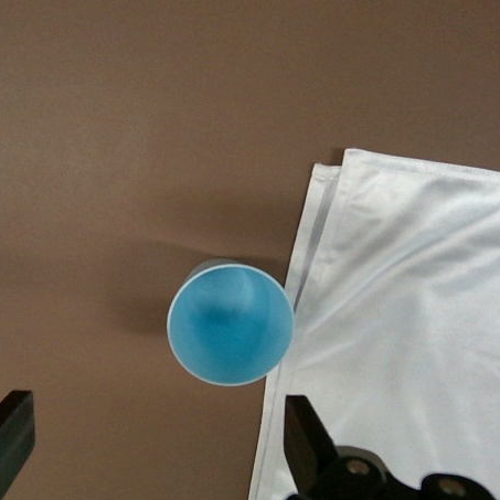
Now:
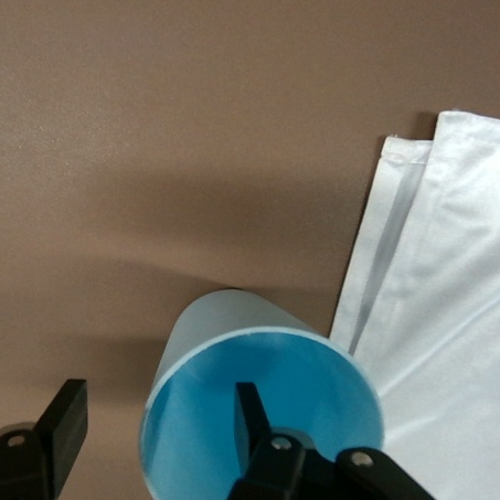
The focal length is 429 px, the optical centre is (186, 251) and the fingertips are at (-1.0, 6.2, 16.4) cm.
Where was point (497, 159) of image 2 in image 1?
[381, 177]
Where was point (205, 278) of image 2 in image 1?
[205, 251]
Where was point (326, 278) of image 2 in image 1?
[280, 252]
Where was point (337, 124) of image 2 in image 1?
[284, 156]
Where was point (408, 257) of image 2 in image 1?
[330, 237]
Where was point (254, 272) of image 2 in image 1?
[235, 247]
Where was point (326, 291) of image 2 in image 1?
[281, 260]
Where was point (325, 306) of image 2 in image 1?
[280, 269]
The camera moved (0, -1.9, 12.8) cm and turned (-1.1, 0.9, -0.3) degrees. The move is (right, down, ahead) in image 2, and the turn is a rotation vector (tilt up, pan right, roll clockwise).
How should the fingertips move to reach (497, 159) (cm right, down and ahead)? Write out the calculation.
In image 1: (381, 177)
Lens distortion: small
Without the rotation = (381, 177) rotated by (1.1, -0.9, 0.3) degrees = (374, 170)
Parallax in x = 374 - 497 = -123 px
Pixels from centre = 374 - 186 = 188 px
Depth = (focal length * move right - pixels from centre * move ahead) / parallax = (429 * 0 - 188 * 12.8) / (-123) = (0 - 2406.4) / (-123) = -2406.4 / (-123) = 19.6 cm
Right of the camera ≈ 14.4 cm
Down from the camera ≈ -4.3 cm
From the fingertips = (right, down, depth) - fingertips = (14.4, -4.3, 19.6) - (-1.0, 6.2, 16.4) = (15.4, -10.5, 3.2) cm
If I closed now, would that point be between the fingertips? no
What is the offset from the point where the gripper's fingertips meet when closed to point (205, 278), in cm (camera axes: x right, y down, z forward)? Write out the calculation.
In image 1: (205, 251)
Lens distortion: small
Without the rotation = (205, 251) rotated by (1.1, -0.9, 0.3) degrees = (198, 243)
Parallax in y = 243 - 278 = -35 px
Pixels from centre = 243 - 251 = -8 px
Depth = (focal length * move down - pixels from centre * move ahead) / parallax = (429 * (-1.9) - (-8) * 12.8) / (-35) = (-815.1 - (-102.4)) / (-35) = -712.7 / (-35) = 20.4 cm
Right of the camera = (x - centre x) * depth / focal length = (205 - 186) * 20.4 / 429 = 0.9 cm
Down from the camera = (y - centre y) * depth / focal length = (278 - 251) * 20.4 / 429 = 1.3 cm
From the fingertips = (right, down, depth) - fingertips = (0.9, 1.3, 20.4) - (-1.0, 6.2, 16.4) = (1.9, -4.9, 4.0) cm
If I closed now, would that point be between the fingertips? no
